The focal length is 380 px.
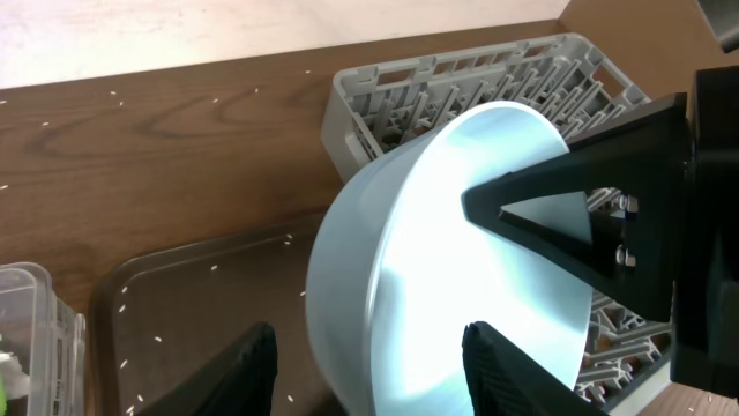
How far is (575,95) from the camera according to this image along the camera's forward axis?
25.49 inches

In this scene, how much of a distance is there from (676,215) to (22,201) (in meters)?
0.543

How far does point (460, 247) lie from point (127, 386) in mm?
336

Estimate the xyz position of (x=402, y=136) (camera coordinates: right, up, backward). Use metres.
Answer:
(0.043, 0.104, -0.542)

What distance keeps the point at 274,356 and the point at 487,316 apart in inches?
4.37

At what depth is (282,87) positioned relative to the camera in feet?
1.837

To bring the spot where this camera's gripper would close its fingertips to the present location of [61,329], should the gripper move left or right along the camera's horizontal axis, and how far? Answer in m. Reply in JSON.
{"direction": "left", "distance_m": 0.248}

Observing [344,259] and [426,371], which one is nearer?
[344,259]

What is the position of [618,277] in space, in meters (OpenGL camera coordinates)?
(0.086, -0.024, -0.129)

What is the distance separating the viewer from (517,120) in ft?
0.442

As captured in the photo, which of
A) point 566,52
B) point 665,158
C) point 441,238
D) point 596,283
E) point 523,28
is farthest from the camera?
point 523,28

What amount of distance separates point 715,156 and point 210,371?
12.6 cm

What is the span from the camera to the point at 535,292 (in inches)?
6.74

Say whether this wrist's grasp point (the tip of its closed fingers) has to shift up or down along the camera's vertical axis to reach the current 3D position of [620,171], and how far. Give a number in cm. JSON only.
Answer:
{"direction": "up", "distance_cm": 4.5}

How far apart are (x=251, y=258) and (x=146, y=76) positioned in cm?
31.1

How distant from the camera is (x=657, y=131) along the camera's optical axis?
115mm

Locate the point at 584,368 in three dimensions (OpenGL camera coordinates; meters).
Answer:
(0.245, -0.183, -0.428)

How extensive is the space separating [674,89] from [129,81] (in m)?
0.928

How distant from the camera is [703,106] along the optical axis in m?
0.108

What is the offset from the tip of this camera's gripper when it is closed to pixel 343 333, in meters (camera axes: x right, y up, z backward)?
(-0.007, 0.001, -0.002)

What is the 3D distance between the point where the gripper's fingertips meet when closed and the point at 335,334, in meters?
0.011

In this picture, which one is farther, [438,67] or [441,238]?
[438,67]

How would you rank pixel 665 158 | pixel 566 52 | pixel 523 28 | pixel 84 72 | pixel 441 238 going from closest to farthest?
pixel 665 158
pixel 441 238
pixel 84 72
pixel 566 52
pixel 523 28

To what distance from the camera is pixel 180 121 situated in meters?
0.490

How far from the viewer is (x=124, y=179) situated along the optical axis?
0.432m

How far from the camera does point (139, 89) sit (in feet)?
1.638

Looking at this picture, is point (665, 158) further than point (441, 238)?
No
